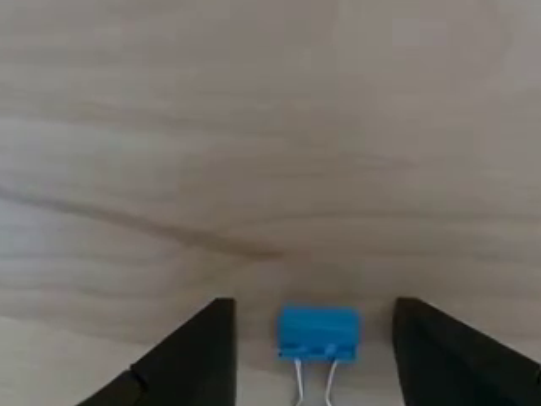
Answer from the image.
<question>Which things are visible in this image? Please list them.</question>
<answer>Binder clip, gripper fingers, wooden surface</answer>
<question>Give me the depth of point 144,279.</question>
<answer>4.0 inches</answer>
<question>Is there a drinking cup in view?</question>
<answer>No, there is not.</answer>
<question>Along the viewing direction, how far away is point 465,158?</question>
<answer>3.8 inches</answer>
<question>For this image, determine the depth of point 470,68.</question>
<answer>3.7 inches</answer>
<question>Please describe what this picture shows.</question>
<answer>A blue binder clip with metal handles lies on a light wooden surface between the two black fingers of a gripper.</answer>
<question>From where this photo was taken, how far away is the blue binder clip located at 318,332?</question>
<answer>3.8 inches</answer>
